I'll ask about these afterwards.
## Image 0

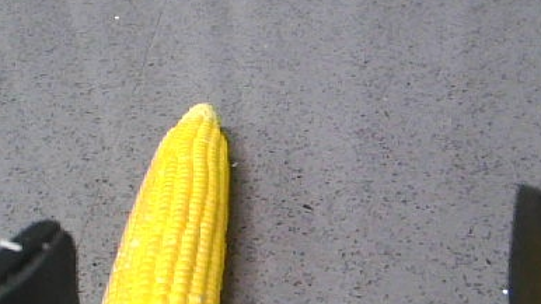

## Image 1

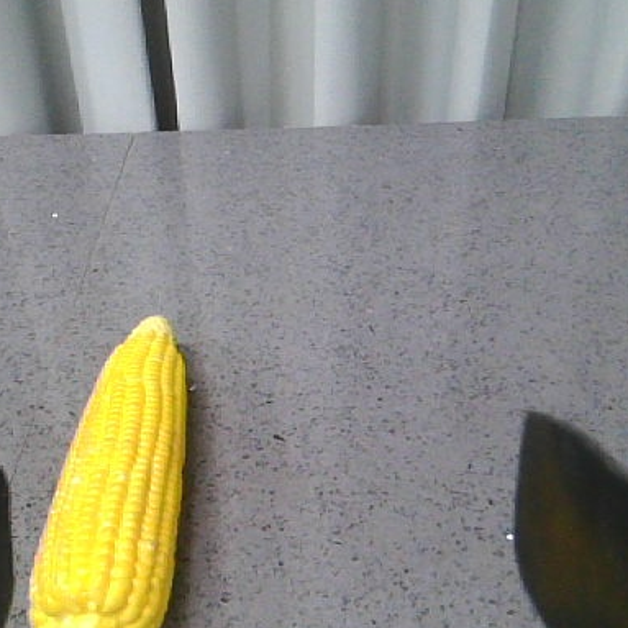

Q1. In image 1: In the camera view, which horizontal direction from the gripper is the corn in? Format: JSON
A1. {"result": "left"}

